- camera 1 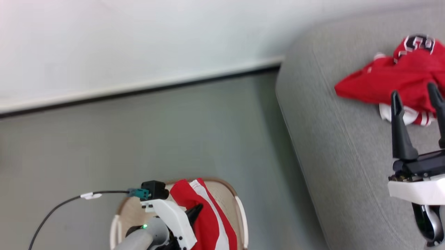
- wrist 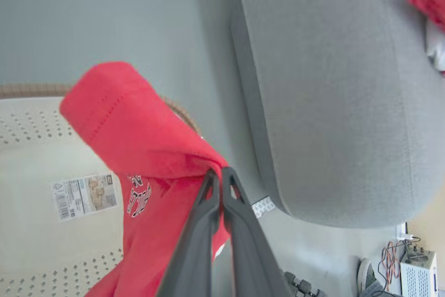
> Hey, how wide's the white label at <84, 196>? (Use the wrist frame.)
5.8cm
